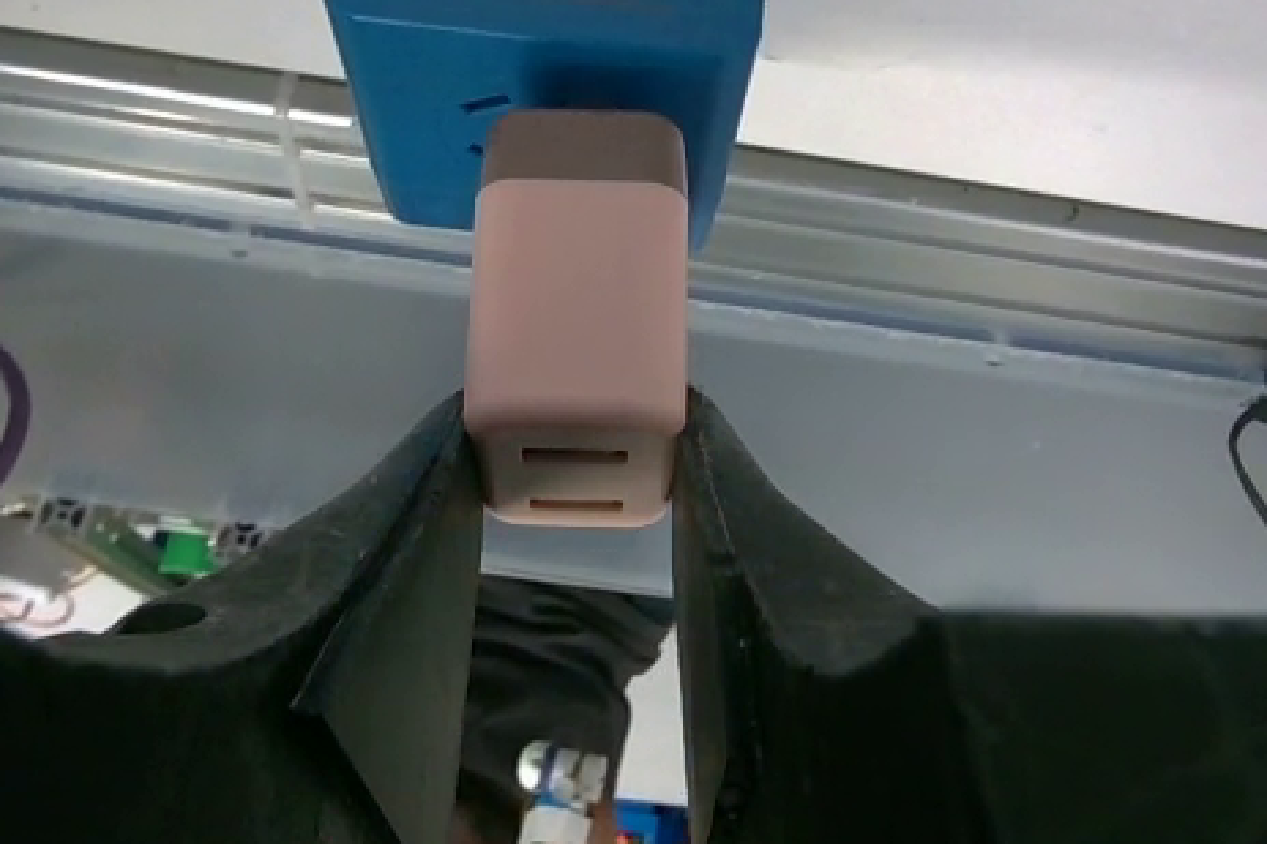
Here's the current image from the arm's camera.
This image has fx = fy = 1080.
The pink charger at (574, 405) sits 0.124 meters from the camera.
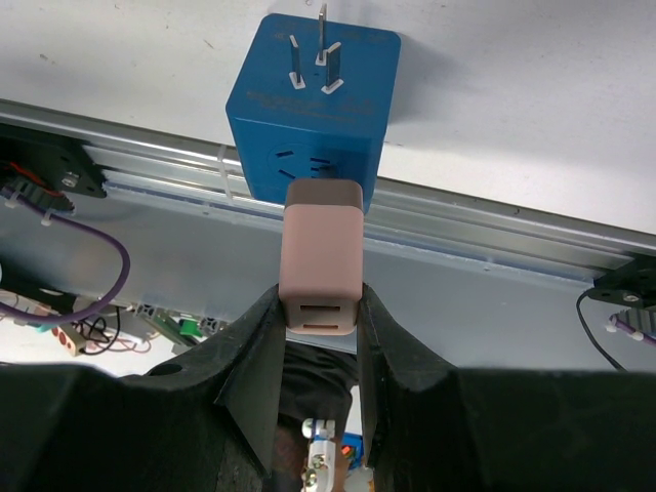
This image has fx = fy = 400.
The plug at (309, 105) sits 0.148 meters from the camera.
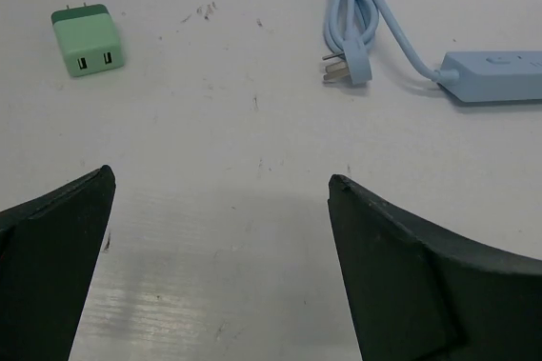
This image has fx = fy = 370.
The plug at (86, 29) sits 0.268 meters from the camera.
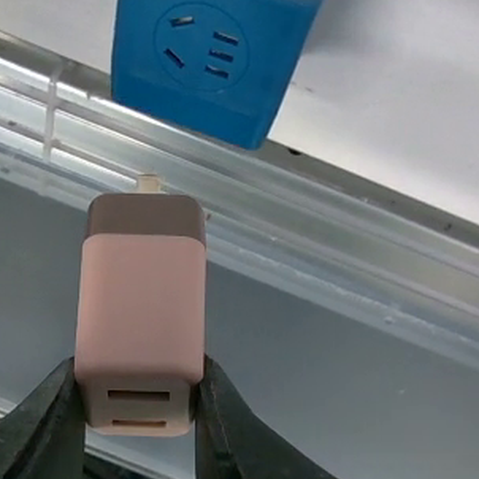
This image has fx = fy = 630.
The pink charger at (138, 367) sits 0.126 meters from the camera.
